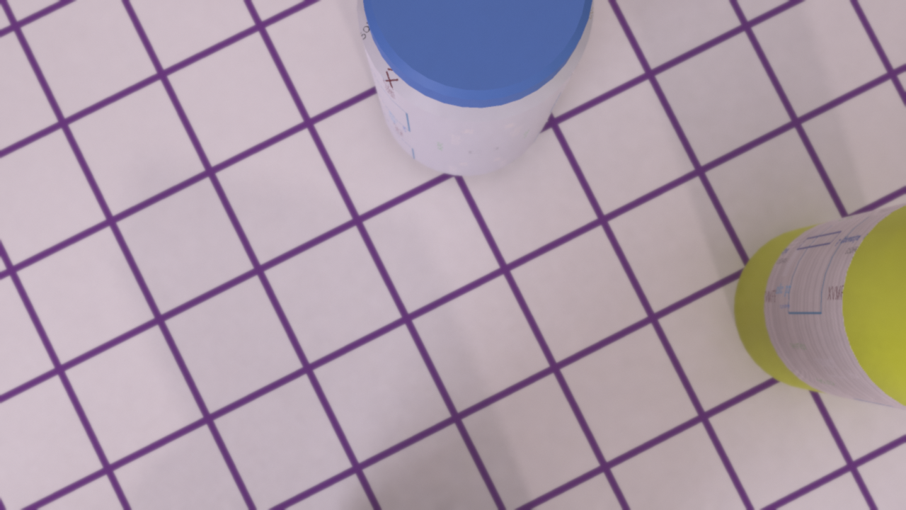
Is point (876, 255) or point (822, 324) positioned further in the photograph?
point (822, 324)

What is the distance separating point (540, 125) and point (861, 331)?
0.401ft

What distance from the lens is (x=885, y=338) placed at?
28.6 cm

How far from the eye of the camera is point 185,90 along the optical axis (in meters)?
0.428

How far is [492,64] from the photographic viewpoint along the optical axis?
0.284 meters

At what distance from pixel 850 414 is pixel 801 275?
0.324 feet

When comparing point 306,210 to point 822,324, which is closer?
point 822,324

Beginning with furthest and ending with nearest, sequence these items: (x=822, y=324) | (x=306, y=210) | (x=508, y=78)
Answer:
1. (x=306, y=210)
2. (x=822, y=324)
3. (x=508, y=78)

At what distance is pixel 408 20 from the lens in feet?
0.933

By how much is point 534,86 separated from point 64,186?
0.705 ft

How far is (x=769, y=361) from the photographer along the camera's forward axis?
1.324ft

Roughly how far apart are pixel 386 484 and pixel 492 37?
197mm

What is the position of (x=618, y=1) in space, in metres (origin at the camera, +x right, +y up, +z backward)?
(0.062, 0.095, -0.431)

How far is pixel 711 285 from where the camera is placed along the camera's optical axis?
1.399 feet

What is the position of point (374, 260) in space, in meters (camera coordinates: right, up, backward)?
(-0.029, -0.002, -0.425)

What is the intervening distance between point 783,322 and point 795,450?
0.079 meters

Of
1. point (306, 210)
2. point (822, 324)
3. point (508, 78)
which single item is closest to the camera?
point (508, 78)

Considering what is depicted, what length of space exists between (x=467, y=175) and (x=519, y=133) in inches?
2.97

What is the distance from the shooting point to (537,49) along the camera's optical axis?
0.933ft

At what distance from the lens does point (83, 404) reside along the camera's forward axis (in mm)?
422

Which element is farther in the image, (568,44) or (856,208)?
(856,208)

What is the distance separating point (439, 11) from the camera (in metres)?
0.285

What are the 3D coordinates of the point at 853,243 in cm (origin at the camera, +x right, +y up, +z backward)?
(11.0, 0.3, -31.8)
